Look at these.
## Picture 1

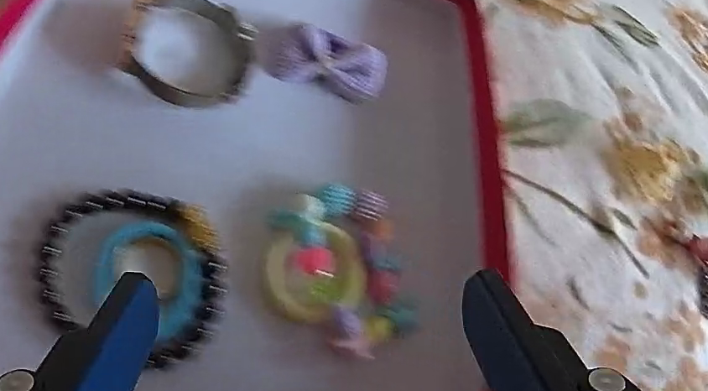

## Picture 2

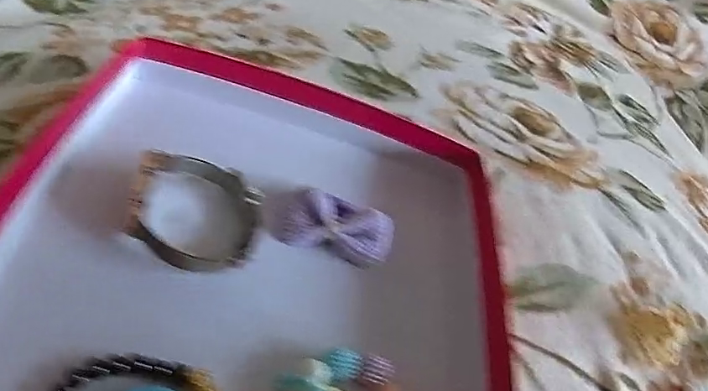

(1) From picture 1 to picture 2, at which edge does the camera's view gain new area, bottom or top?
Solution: top
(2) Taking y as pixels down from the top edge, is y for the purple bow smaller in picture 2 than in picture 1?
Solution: no
